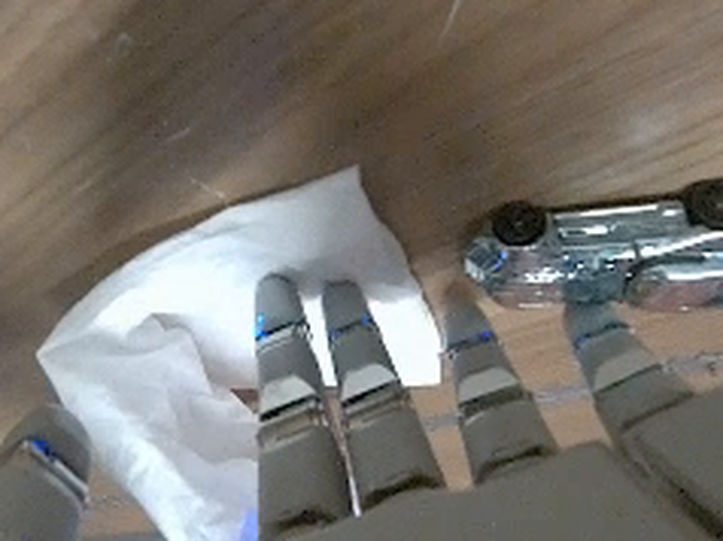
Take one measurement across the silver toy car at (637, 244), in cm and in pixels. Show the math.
Real size ~ 2.7 cm
Opposite edges: (632, 200), (645, 309)
Size in the image = sqrt((645 - 632)**2 + (309 - 200)**2) = 110 px
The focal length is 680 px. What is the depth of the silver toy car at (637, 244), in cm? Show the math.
Depth = focal length * real size / size in the image = 680 * 2.7 / 110 = 16.7 cm
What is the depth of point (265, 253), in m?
0.172
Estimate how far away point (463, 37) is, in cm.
12.8
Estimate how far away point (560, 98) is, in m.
0.140
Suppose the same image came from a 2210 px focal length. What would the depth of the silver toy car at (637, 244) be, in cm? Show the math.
Depth = focal length * real size / size in the image = 2210 * 2.7 / 110 = 54.2 cm
